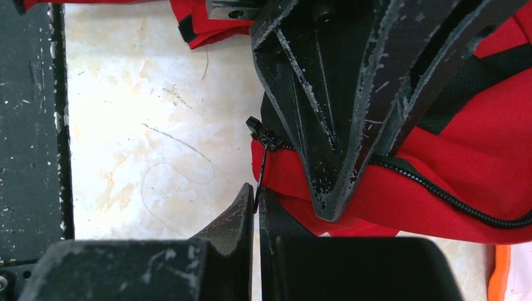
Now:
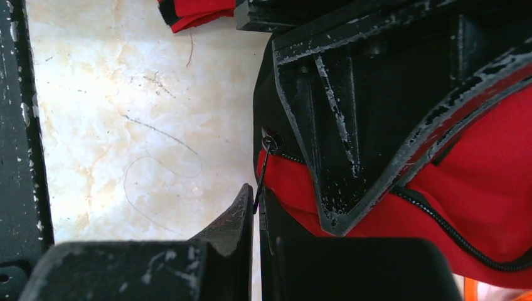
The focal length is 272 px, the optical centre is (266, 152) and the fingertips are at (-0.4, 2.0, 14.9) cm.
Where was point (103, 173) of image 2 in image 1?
[122, 177]
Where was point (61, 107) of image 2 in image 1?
[88, 116]
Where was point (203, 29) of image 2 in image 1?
[218, 46]
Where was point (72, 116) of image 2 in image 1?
[97, 125]
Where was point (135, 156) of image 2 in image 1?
[152, 162]
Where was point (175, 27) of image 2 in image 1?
[192, 44]
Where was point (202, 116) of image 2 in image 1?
[215, 125]
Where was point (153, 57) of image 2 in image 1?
[172, 71]
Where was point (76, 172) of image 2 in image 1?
[98, 176]
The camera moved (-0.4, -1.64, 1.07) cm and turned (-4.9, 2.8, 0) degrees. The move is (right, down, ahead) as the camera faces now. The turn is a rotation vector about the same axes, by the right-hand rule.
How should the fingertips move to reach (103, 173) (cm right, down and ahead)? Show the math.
In image 1: (122, 177)
Lens distortion: small
Without the rotation = (122, 177) rotated by (4.9, -2.8, 0) degrees = (105, 154)
Shift in y = 154 - 173 = -19 px
Pixels from centre = 154 - 152 = 2 px
Depth = (focal length × move down - pixels from centre × move ahead) / shift = (272 × (-1.64) - 2 × 1.07) / (-19) = (-446.08 - 2.14) / (-19) = -448.22 / (-19) = 23.6 cm
Right of the camera = (x - centre x) × depth / focal length = (103 - 266) × 23.6 / 272 = -14.1 cm
Down from the camera = (y - centre y) × depth / focal length = (173 - 152) × 23.6 / 272 = 1.8 cm
Offset = (right, down, depth) - fingertips = (-14.1, 1.8, 23.6) - (-0.4, 2.0, 14.9) = (-13.7, -0.2, 8.7) cm
If I closed now, would that point be between the fingertips? no
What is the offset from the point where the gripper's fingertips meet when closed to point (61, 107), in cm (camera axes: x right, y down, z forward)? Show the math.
In image 1: (88, 116)
Lens distortion: small
Without the rotation = (88, 116) rotated by (4.9, -2.8, 0) degrees = (65, 90)
Shift in y = 90 - 107 = -17 px
Pixels from centre = 90 - 152 = -62 px
Depth = (focal length × move down - pixels from centre × move ahead) / shift = (272 × (-1.64) - (-62) × 1.07) / (-17) = (-446.08 - (-66.34)) / (-17) = -379.74 / (-17) = 22.3 cm
Right of the camera ≈ -17.0 cm
Down from the camera ≈ -3.7 cm
Offset = (right, down, depth) - fingertips = (-17.0, -3.7, 22.3) - (-0.4, 2.0, 14.9) = (-16.6, -5.7, 7.4) cm
If I closed now, would that point be between the fingertips? no
